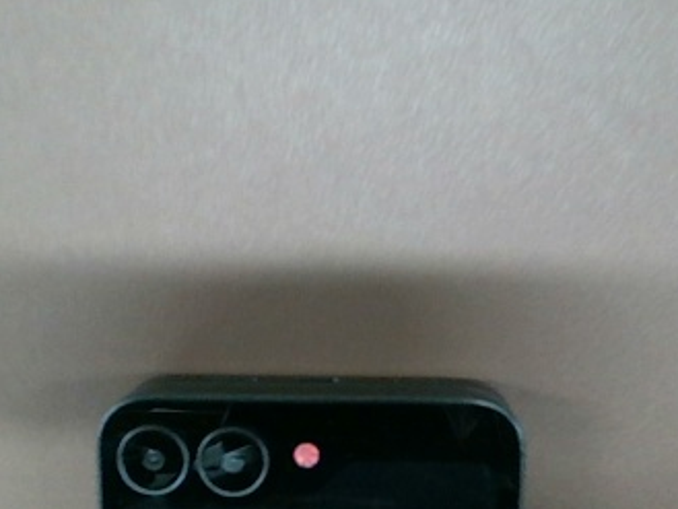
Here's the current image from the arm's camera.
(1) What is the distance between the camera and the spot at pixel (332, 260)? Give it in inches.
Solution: 5.6in or so.
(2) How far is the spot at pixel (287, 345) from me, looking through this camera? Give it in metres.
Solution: It's roughly 0.144m from the lens.
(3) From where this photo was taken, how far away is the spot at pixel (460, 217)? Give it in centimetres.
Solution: I'd estimate 14.1cm.
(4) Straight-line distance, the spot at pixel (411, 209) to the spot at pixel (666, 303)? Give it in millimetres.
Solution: About 49mm, straight-line.
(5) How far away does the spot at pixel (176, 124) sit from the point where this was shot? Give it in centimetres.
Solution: That's 14.2cm.
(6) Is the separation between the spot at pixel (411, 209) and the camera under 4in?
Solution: No.
